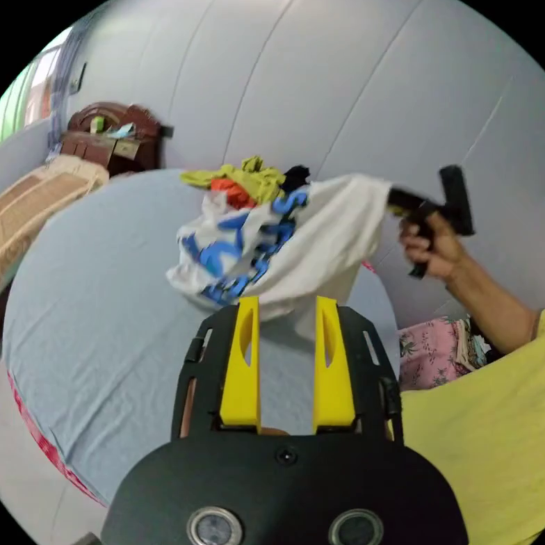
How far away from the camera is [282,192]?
0.72 metres

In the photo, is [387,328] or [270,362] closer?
[270,362]

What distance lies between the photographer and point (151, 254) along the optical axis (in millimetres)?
470

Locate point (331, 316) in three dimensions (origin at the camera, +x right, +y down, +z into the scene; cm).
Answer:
(3.2, 2.3, 10.1)

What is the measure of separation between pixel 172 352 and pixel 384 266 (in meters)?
1.10

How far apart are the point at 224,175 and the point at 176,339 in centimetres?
67.9

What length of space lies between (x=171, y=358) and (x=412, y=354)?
1198 millimetres

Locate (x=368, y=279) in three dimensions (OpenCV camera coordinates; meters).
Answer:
(0.382, 0.021, 0.724)

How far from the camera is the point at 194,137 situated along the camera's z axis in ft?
3.46

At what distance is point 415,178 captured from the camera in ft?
2.48

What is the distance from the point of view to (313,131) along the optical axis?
33.01 inches

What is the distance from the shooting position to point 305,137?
0.87 metres

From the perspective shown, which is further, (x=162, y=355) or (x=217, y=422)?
(x=162, y=355)

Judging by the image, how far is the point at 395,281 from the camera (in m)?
1.02

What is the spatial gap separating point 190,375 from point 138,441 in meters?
0.31

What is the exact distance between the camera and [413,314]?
41.39 inches

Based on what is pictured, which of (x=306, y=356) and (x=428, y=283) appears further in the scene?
(x=428, y=283)

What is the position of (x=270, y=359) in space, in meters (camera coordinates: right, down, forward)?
(-0.005, 0.178, 0.376)

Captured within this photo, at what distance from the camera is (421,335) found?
92.4cm

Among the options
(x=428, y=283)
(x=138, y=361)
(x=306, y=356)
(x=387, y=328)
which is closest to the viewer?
(x=138, y=361)

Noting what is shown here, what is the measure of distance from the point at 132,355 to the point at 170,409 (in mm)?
122

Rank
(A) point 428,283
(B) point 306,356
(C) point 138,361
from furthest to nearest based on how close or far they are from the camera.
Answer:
1. (A) point 428,283
2. (B) point 306,356
3. (C) point 138,361

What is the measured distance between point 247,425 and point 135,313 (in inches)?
16.01
